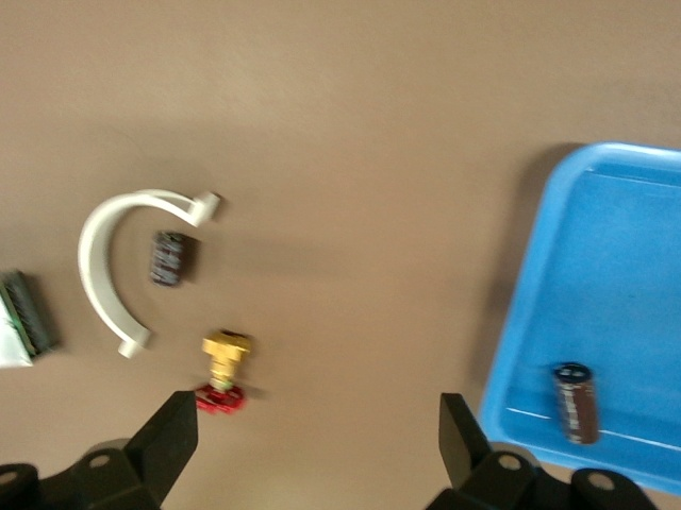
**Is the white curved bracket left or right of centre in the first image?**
left

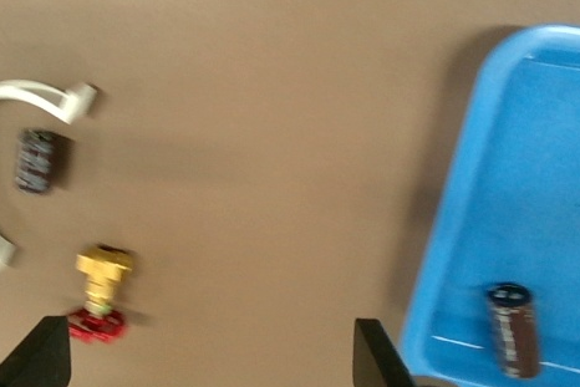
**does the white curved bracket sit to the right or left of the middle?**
left

